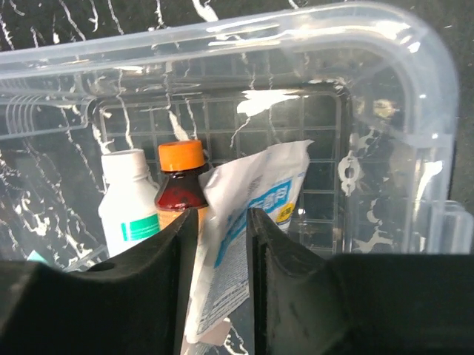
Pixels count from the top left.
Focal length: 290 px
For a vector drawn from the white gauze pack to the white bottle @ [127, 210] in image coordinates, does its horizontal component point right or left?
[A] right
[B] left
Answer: B
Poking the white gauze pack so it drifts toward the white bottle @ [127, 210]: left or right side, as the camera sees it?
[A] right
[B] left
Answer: A
